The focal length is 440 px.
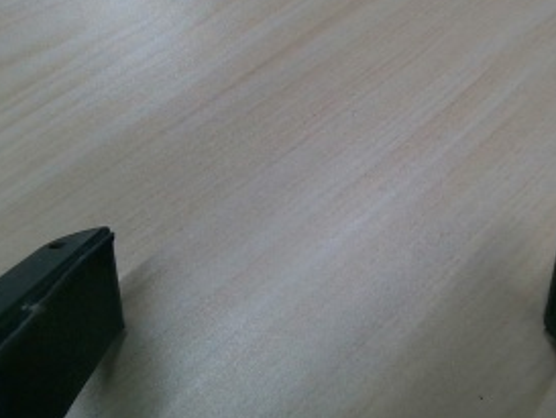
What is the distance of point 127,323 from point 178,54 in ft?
0.272

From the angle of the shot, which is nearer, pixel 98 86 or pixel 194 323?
pixel 194 323

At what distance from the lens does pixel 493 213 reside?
11.2 cm

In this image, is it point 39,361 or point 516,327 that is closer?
point 39,361

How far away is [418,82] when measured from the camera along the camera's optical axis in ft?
0.434

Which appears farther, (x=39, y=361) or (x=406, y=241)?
(x=406, y=241)

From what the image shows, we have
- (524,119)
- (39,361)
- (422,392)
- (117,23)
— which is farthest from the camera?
(117,23)

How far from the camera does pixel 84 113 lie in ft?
0.422

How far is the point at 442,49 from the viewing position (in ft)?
0.452

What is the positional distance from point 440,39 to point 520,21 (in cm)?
2.8

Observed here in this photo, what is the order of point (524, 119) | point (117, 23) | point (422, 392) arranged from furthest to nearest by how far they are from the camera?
point (117, 23) → point (524, 119) → point (422, 392)

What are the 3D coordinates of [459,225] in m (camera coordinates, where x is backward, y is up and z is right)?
(-0.111, -0.004, 0.046)

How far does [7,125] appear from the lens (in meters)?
0.127

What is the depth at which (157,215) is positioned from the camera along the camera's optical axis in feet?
0.375

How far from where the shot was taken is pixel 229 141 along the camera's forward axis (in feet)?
0.406

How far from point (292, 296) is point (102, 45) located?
99 millimetres

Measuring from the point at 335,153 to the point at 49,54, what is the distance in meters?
0.094

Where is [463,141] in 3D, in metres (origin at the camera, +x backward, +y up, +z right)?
(-0.122, 0.019, 0.052)

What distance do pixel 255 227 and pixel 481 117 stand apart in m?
0.073

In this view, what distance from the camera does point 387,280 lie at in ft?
0.346

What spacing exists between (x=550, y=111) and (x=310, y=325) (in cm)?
9.3

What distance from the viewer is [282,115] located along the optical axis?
12.8 centimetres

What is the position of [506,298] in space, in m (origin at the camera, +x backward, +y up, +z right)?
(-0.103, -0.021, 0.054)
